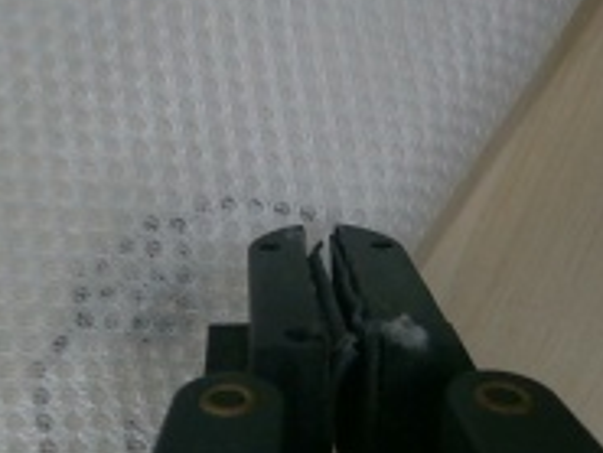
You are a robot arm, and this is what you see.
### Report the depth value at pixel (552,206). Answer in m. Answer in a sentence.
The depth of pixel (552,206) is 0.140 meters.

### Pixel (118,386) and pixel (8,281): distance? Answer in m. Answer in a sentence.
Taking depth into account, pixel (118,386) and pixel (8,281) are 0.023 meters apart.

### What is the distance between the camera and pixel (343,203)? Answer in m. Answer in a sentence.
Judging by eye, pixel (343,203) is 0.128 meters from the camera.

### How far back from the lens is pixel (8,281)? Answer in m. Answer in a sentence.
In this image, the depth of pixel (8,281) is roughly 0.106 meters.

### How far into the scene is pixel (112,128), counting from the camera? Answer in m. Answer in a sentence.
The depth at pixel (112,128) is 0.120 meters.

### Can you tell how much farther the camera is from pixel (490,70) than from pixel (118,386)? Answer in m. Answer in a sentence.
Pixel (490,70) is farther from the camera than pixel (118,386) by 0.044 meters.

